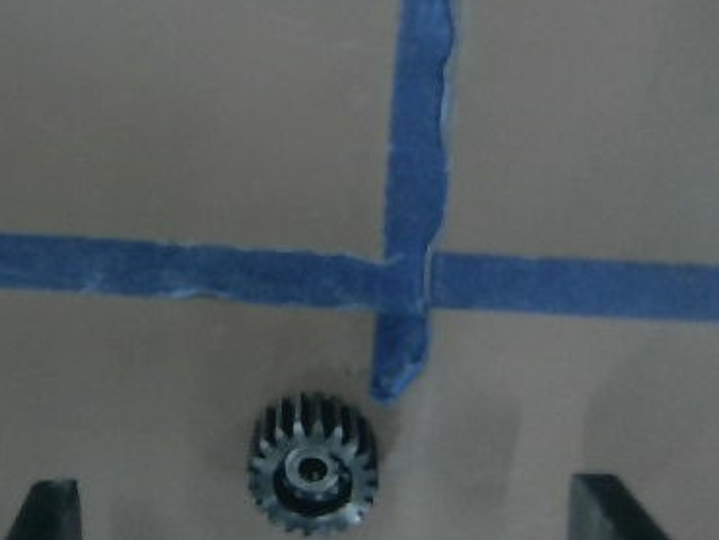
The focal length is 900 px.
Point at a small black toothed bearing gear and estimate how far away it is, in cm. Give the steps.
Pixel: (311, 451)
Edge pixels: (313, 395), (313, 533)
Size in pixels = 533 - 395 = 138 px
Physical size ≈ 2.3 cm
Distance = focal length × physical size / size in pixels = 900 × 2.3 / 138 = 15.0 cm
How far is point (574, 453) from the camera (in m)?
0.157
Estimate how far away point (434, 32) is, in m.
0.140
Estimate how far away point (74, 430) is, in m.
0.161
